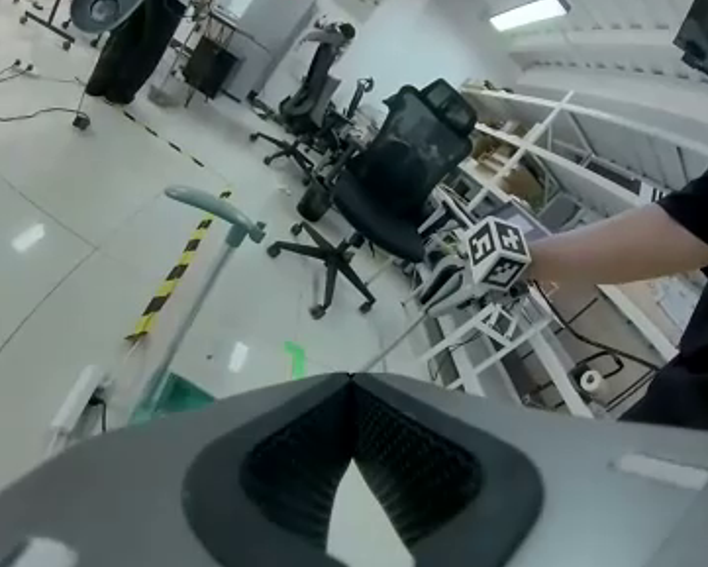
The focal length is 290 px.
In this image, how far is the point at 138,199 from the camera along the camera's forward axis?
1.031m

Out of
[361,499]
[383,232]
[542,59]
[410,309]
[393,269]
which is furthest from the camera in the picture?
[542,59]

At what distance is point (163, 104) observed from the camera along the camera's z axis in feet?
5.365

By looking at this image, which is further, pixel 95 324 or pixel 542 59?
pixel 542 59

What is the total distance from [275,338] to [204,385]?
35.6 centimetres

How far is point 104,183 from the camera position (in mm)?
939

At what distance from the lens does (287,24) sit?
2276 millimetres

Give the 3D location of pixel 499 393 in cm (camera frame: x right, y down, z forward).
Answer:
(85.7, 67.3, 167.0)

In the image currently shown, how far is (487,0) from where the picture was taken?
2.532m

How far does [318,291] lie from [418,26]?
3465 millimetres

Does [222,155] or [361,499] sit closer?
[361,499]

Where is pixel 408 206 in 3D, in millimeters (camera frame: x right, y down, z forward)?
(304, -415, 1568)

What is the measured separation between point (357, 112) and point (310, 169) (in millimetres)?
948

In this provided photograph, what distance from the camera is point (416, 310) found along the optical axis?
2.155 m

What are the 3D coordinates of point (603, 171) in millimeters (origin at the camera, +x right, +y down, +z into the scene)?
(3059, -1237, 2838)

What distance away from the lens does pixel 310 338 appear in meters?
1.268

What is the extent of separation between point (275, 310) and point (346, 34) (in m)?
2.016

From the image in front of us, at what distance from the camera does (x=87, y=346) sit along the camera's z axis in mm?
618

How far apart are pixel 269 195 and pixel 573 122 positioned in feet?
7.762

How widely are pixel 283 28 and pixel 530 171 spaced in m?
2.773

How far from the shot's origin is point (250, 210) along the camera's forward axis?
5.166ft

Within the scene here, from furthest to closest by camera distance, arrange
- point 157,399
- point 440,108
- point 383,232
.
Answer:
point 440,108
point 383,232
point 157,399

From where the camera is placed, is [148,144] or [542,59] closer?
[148,144]
